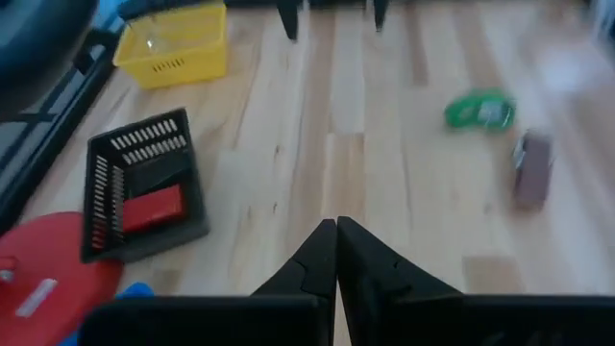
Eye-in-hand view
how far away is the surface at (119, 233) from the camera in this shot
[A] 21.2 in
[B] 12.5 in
B
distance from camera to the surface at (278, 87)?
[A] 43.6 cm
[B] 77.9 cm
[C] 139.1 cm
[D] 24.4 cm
A
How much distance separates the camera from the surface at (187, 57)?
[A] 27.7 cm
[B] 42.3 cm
B
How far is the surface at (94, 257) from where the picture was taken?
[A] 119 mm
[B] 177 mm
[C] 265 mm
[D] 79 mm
C
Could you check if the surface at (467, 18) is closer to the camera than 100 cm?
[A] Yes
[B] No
A
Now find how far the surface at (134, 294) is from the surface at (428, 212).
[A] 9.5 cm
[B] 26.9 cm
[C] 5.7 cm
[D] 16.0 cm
B
